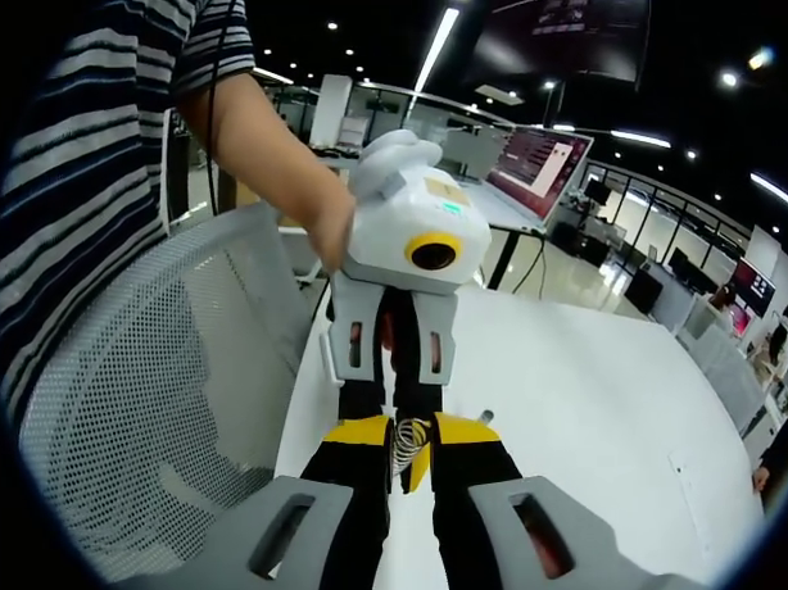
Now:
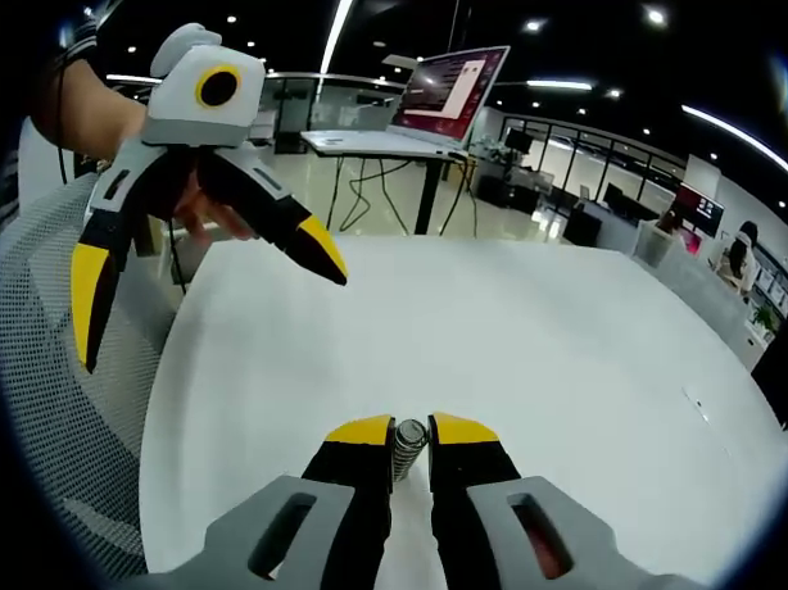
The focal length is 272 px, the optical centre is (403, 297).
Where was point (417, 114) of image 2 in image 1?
[510, 181]
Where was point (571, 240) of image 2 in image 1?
[631, 300]
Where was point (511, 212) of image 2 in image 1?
[580, 262]
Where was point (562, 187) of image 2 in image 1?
[633, 244]
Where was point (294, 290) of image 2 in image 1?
hidden
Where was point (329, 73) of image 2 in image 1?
[423, 92]
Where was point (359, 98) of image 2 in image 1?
[450, 121]
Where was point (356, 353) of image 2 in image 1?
hidden
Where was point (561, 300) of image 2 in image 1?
[592, 366]
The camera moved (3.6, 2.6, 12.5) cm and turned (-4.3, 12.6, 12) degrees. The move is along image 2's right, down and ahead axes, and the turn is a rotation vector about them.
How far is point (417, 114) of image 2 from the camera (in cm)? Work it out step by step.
In image 1: (510, 181)
Lens distortion: too large to triangulate
Depth by eye ≈ 52.7 cm
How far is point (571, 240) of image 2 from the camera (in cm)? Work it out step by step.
In image 1: (631, 300)
Lens distortion: too large to triangulate
Depth by eye ≈ 390.0 cm
